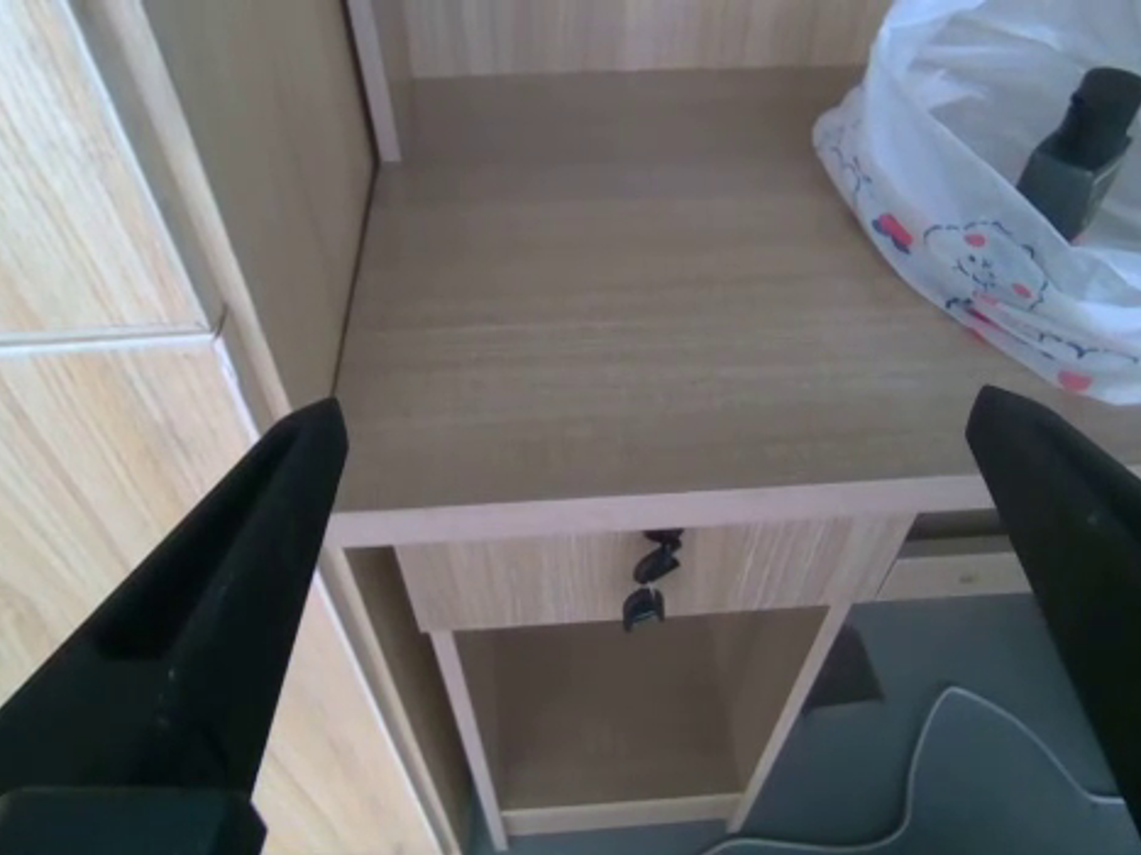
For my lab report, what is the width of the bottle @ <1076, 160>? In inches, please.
1.5 inches
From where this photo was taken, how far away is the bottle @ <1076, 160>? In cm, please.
42.3 centimetres
